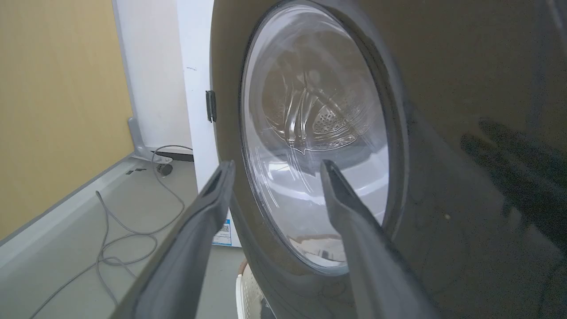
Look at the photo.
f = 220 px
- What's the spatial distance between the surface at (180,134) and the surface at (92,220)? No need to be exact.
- 501 mm.
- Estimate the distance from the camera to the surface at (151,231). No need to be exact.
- 739 mm.
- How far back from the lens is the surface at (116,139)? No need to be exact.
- 948 mm.
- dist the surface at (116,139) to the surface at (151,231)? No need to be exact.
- 483 mm.
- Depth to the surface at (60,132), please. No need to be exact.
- 710 mm.
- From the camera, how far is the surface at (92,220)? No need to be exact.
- 768 mm.
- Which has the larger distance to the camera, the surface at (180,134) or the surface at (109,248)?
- The surface at (180,134).
